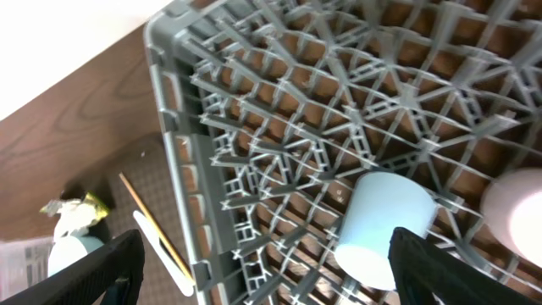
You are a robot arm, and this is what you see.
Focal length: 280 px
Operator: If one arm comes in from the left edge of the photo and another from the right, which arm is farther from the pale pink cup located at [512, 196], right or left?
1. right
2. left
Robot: 2.
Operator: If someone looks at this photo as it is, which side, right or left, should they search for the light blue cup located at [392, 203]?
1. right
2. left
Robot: 1.
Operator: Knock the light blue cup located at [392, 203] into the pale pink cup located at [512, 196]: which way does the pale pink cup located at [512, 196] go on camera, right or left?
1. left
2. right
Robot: 2.
